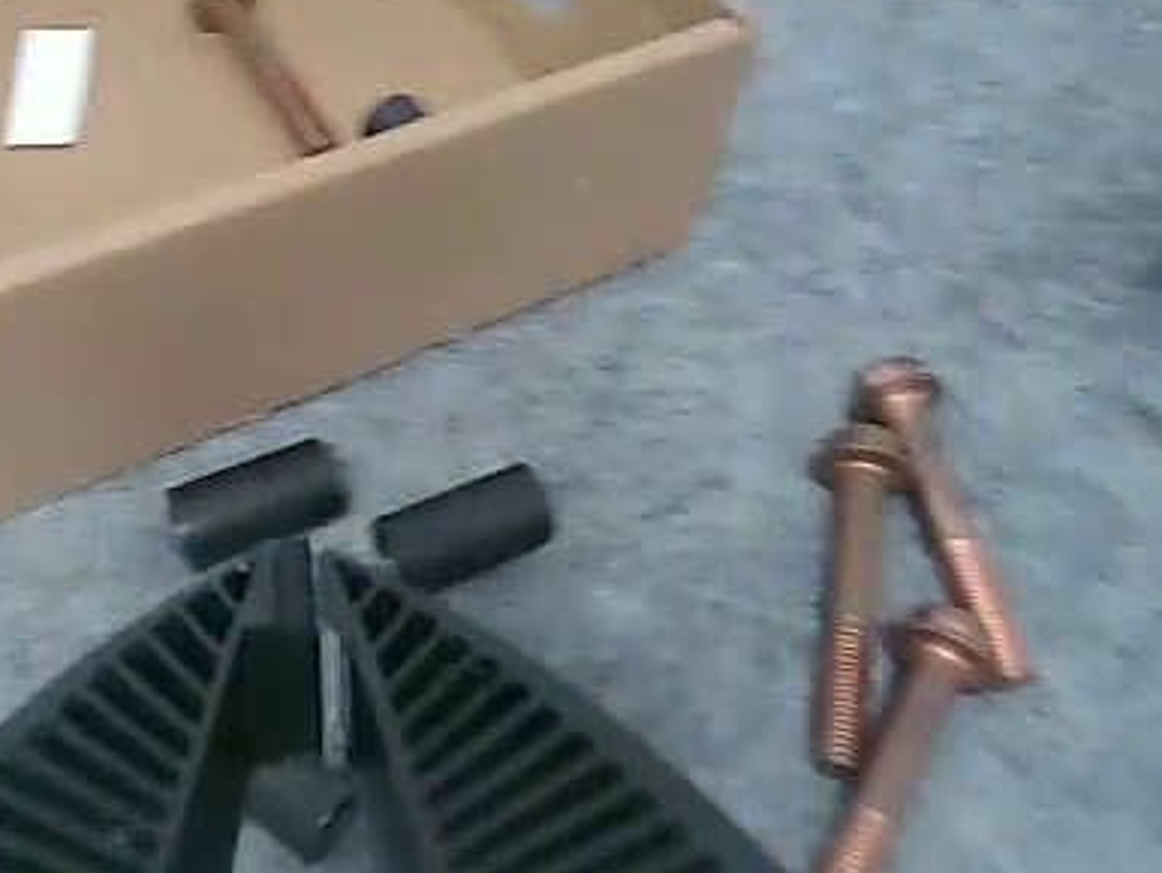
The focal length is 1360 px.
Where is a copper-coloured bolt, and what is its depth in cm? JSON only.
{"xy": [898, 389], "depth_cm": 30.1}
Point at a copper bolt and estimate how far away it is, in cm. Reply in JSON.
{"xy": [937, 645], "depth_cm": 26.2}
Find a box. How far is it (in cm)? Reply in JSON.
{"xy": [94, 302], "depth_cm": 25.4}
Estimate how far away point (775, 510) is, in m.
0.294
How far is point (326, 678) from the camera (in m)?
0.115
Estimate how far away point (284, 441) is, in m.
0.302
